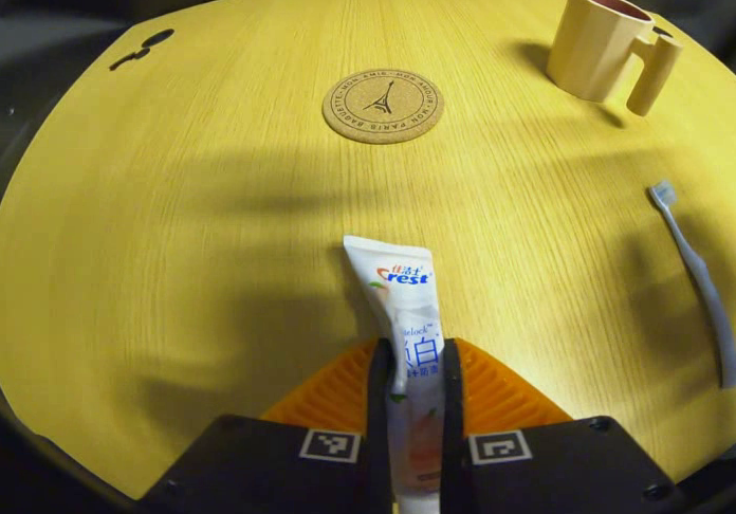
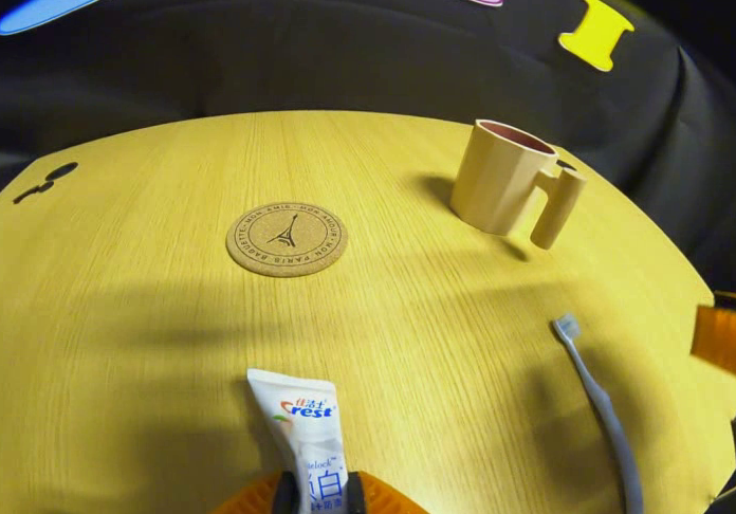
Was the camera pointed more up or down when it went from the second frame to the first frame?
down
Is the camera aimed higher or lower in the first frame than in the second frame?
lower
